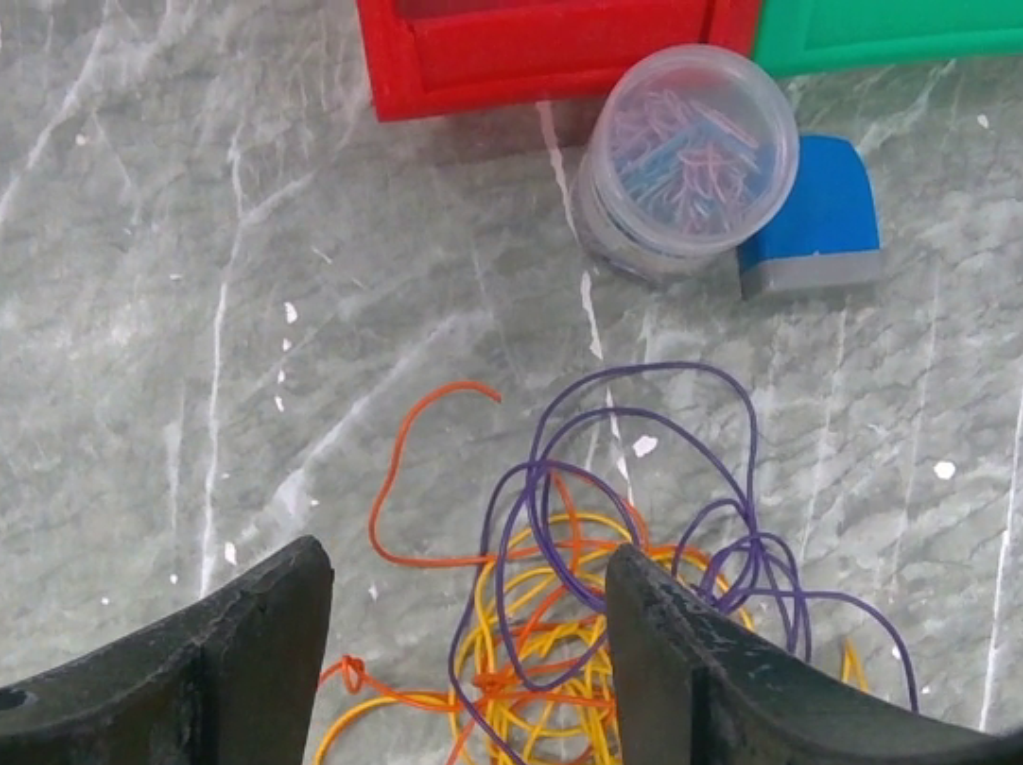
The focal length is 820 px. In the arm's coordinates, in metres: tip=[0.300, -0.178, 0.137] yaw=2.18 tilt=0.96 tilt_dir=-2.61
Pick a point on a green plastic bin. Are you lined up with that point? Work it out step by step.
Green plastic bin: at (821, 36)
Spot straight below the gripper: (440, 537)
Offset right in the image ≈ 0.117 m
Offset up in the image ≈ 0.160 m
Image right, in the arm's axes = (cos(yaw), sin(yaw)) = (cos(2.18), sin(2.18)) = (-0.572, 0.820)
Image up, in the arm's axes = (-sin(yaw), cos(yaw)) = (-0.820, -0.572)
Move = offset right × image right + offset up × image up = 0.117 × (-0.572, 0.820) + 0.160 × (-0.820, -0.572) = (-0.198, 0.004) m
Goal = tip + move = (0.300, -0.178) + (-0.198, 0.004) = (0.102, -0.174) m
Length of the move = √((-0.198)² + 0.004²) = 0.198 m
Lined up (within 0.02 m)? 0.198 ≥ 0.02, so no
